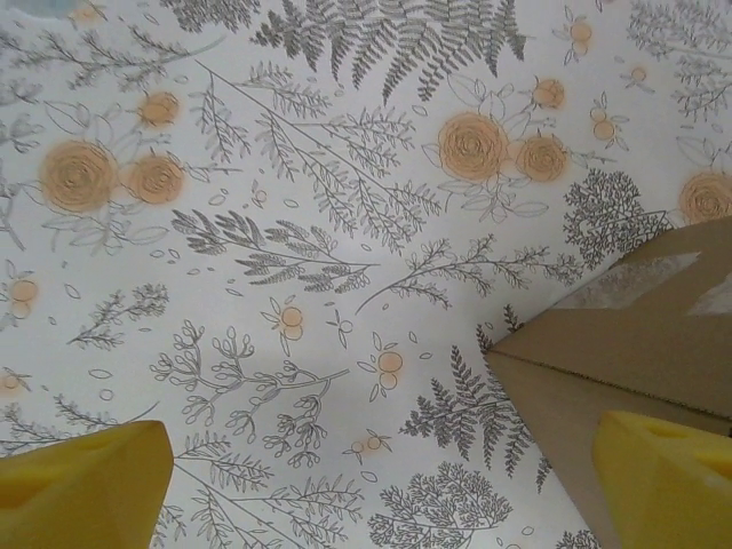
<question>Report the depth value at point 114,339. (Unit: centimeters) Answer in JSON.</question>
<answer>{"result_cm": 23.1}</answer>
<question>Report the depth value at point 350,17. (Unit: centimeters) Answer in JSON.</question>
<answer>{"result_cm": 25.5}</answer>
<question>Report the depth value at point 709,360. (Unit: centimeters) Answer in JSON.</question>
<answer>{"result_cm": 11.4}</answer>
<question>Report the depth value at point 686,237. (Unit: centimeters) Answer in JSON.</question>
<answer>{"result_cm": 21.4}</answer>
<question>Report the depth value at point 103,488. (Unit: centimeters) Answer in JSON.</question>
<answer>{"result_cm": 7.4}</answer>
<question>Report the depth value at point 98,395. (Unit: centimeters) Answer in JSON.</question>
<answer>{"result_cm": 22.9}</answer>
